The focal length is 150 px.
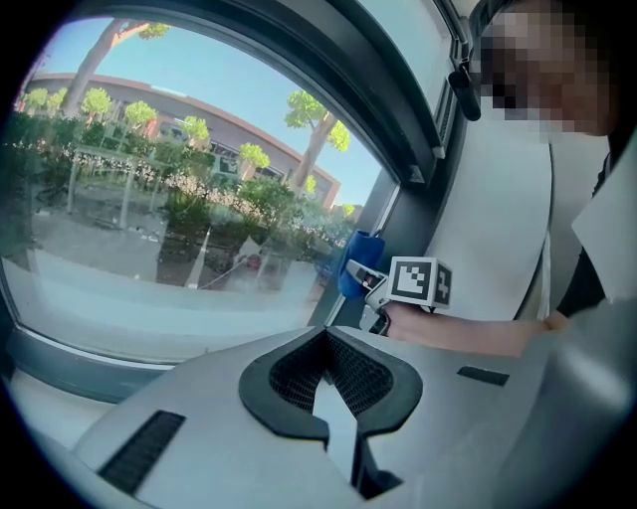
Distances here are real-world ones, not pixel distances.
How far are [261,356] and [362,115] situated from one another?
0.32 metres

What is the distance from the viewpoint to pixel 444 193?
0.941 feet

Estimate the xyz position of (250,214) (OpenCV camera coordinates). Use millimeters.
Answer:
(-123, -67, 241)

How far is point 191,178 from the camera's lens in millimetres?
163

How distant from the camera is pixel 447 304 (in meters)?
0.18

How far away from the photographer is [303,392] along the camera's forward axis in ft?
0.24

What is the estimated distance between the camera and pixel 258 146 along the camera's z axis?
193 millimetres

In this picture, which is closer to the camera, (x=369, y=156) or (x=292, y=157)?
(x=292, y=157)

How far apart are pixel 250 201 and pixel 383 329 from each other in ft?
0.99

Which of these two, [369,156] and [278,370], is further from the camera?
[369,156]

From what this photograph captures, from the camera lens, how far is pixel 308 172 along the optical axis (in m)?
0.26

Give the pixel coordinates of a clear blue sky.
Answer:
[270,75]

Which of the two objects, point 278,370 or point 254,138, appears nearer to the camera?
point 278,370

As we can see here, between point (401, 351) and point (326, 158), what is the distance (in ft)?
1.00

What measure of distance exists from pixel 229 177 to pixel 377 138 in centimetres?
26.9

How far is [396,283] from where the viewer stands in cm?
19.1

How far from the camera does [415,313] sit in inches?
7.35

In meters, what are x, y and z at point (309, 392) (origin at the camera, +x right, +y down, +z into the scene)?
(-0.008, 0.092, 0.078)
